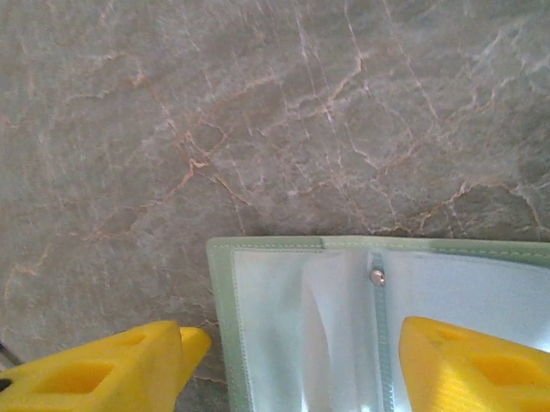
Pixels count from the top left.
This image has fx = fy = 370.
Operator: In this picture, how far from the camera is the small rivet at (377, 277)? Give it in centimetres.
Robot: Around 14.1 centimetres.
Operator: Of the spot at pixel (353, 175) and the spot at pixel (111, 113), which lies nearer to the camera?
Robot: The spot at pixel (353, 175).
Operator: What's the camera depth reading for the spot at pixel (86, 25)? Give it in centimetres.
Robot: Around 24.3 centimetres.
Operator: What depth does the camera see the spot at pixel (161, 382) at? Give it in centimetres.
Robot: Around 8.3 centimetres.
